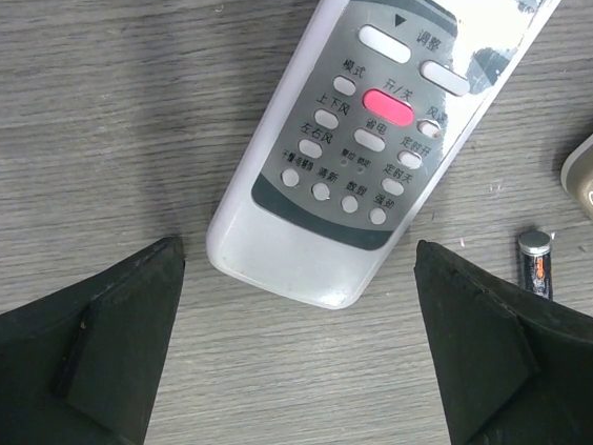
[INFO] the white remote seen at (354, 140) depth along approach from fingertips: 0.008 m
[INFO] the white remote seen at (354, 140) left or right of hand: Right
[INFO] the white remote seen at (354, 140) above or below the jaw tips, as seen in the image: Above
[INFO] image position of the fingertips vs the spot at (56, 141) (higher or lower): Lower
